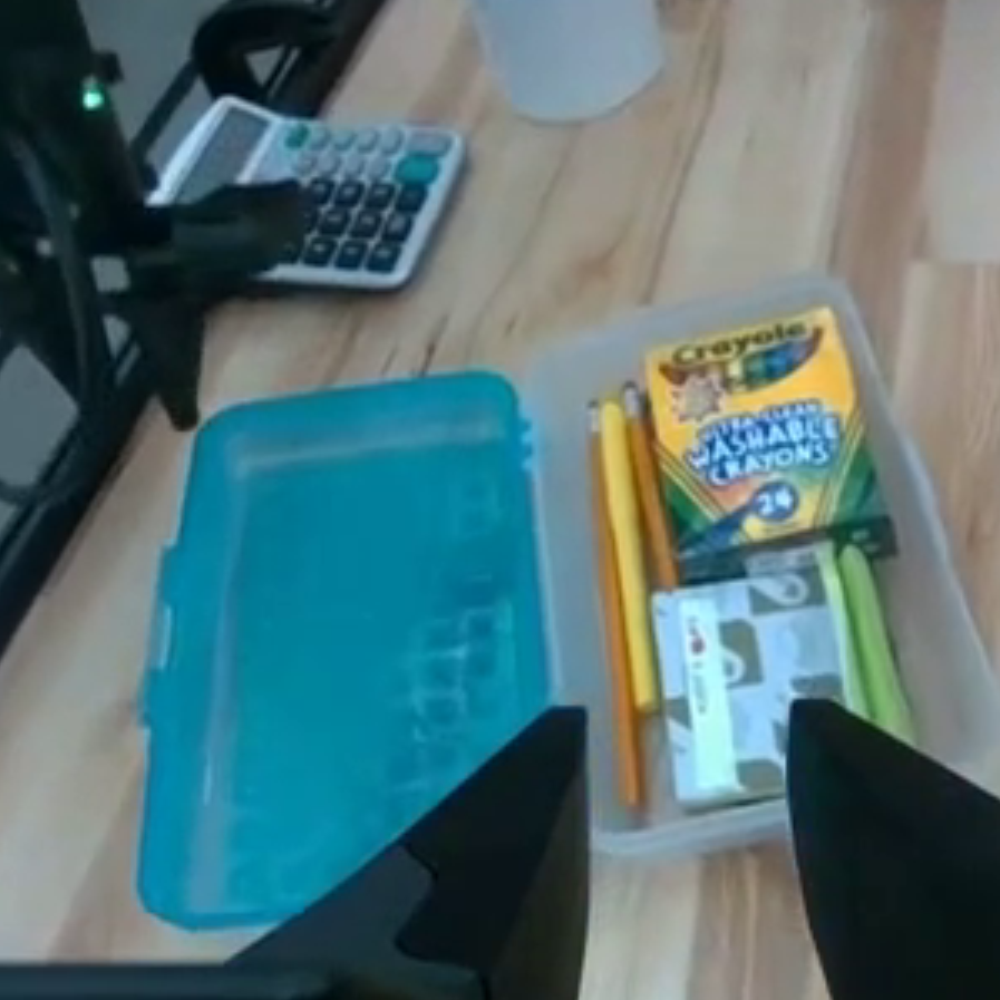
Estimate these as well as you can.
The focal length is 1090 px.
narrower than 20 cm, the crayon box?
yes
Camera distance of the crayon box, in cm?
38.1 cm
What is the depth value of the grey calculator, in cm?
58.1 cm
